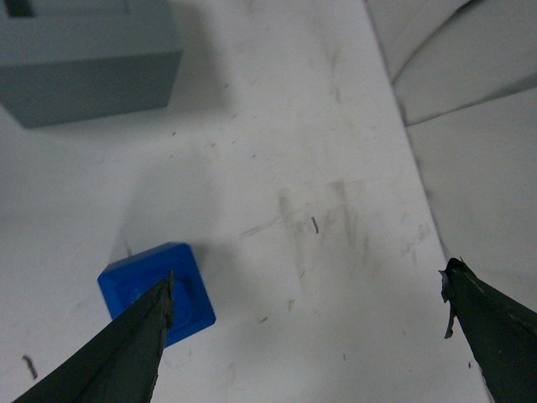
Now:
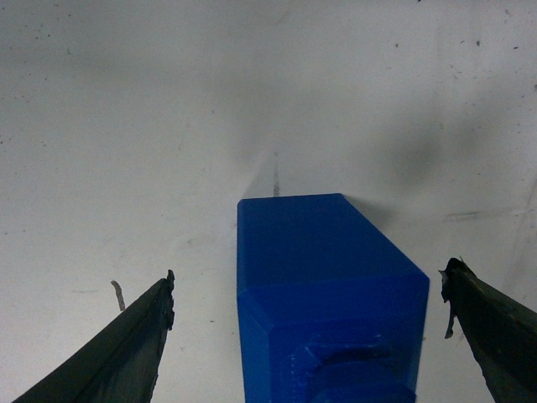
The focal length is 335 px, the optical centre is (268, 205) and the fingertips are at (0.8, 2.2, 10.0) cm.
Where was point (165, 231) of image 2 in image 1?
[59, 302]
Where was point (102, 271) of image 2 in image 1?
[14, 351]
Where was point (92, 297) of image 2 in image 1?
[7, 377]
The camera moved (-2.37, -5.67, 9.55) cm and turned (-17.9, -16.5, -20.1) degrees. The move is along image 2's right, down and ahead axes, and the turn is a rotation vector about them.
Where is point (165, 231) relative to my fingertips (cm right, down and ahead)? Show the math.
In image 1: (59, 302)
Lens distortion: small
With the camera's turn undone = (59, 302) rotated by (17.9, 16.5, 20.1) degrees = (175, 140)
Disparity in y = 140 - 231 = -91 px
Pixels from centre = 140 - 205 = -65 px
Depth = (focal length * move down - pixels from centre * move ahead) / disparity = (335 * (-5.67) - (-65) * 9.55) / (-91) = (-1899.45 - (-620.75)) / (-91) = -1278.7 / (-91) = 14.1 cm
Right of the camera = (x - centre x) * depth / focal length = (165 - 268) * 14.1 / 335 = -4.3 cm
Down from the camera = (y - centre y) * depth / focal length = (231 - 205) * 14.1 / 335 = 1.1 cm
Offset = (right, down, depth) - fingertips = (-4.3, 1.1, 14.1) - (0.8, 2.2, 10.0) = (-5.1, -1.1, 4.1) cm
Is that point where the fingertips would close? no
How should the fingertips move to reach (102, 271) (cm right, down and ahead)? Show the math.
In image 1: (14, 351)
Lens distortion: small
With the camera's turn undone = (14, 351) rotated by (17.9, 16.5, 20.1) degrees = (137, 166)
Disparity in y = 166 - 271 = -105 px
Pixels from centre = 166 - 205 = -39 px
Depth = (focal length * move down - pixels from centre * move ahead) / disparity = (335 * (-5.67) - (-39) * 9.55) / (-105) = (-1899.45 - (-372.45)) / (-105) = -1527 / (-105) = 14.5 cm
Right of the camera = (x - centre x) * depth / focal length = (102 - 268) * 14.5 / 335 = -7.2 cm
Down from the camera = (y - centre y) * depth / focal length = (271 - 205) * 14.5 / 335 = 2.9 cm
Offset = (right, down, depth) - fingertips = (-7.2, 2.9, 14.5) - (0.8, 2.2, 10.0) = (-8.0, 0.7, 4.5) cm
Is that point where the fingertips would close? no
